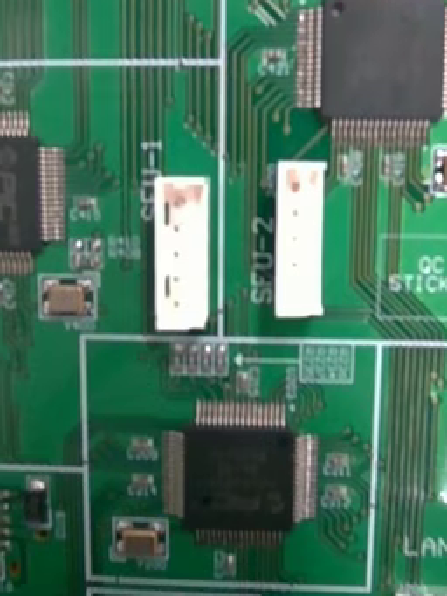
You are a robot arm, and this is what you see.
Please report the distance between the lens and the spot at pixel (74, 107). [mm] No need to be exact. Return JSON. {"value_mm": 57}
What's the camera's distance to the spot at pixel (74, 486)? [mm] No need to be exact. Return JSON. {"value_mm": 63}
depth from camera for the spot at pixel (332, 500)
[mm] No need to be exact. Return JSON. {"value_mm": 62}
